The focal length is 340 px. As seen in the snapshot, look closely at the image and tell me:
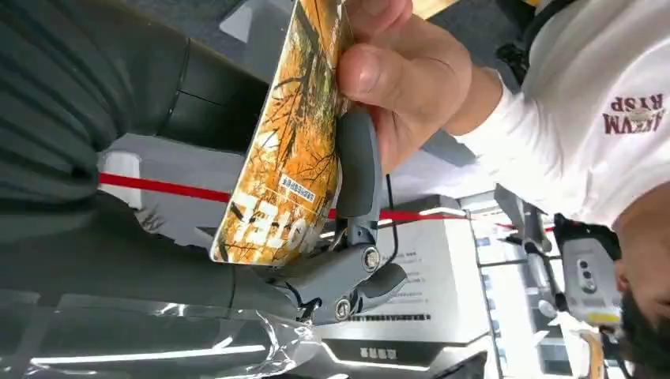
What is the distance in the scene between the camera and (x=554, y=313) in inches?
62.90

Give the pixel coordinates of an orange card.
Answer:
[288, 151]

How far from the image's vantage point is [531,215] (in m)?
1.766

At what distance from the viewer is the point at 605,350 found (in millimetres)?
1347

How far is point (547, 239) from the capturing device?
172.1 cm

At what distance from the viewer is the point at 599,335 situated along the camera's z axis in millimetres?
1359
